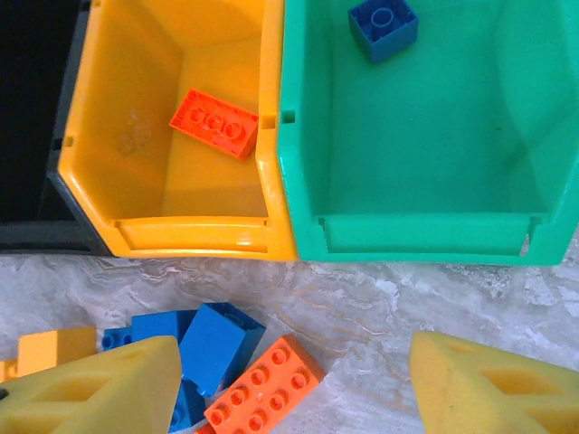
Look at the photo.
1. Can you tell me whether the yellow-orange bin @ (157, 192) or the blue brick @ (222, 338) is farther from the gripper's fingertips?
The yellow-orange bin
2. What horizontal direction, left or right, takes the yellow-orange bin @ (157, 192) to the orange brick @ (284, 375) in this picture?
Right
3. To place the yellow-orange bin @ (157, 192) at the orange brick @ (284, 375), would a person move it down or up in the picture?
Down
